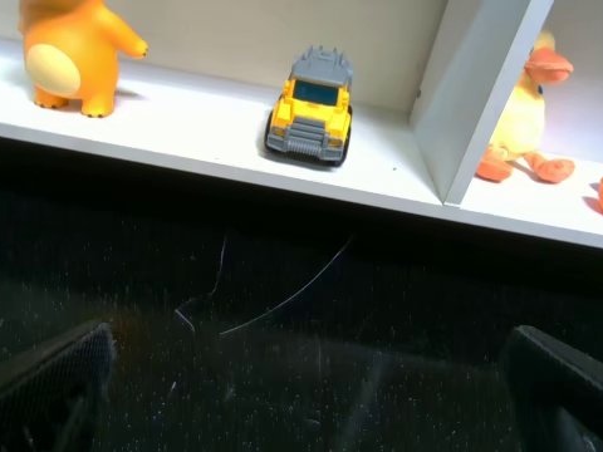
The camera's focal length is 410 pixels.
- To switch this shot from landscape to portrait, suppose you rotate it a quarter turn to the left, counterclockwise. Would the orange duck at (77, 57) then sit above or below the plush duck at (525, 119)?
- Below.
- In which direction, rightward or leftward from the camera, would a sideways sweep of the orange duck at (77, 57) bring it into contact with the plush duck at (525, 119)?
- Rightward.
